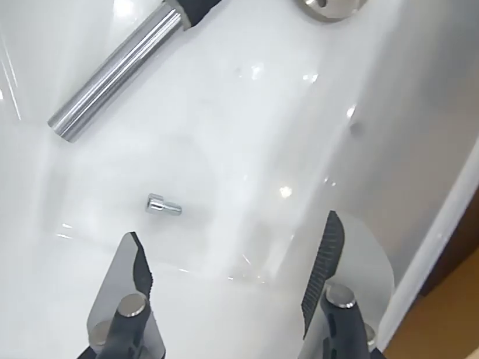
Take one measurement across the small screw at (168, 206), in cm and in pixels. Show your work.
Real span ≈ 2.2 cm
Endpoints: (147, 202), (181, 209)
Span in pixels = sqrt((181 - 147)^2 + (209 - 202)^2) = 35 px
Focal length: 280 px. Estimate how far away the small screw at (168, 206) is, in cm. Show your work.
Distance from the camera = focal length * real span / span in pixels = 280 * 2.2 / 35 = 17.6 cm
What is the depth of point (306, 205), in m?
0.21
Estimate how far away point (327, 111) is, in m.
0.20
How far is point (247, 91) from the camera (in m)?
0.18
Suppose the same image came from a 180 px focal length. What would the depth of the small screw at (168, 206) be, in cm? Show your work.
Distance from the camera = focal length * real span / span in pixels = 180 * 2.2 / 35 = 11.3 cm
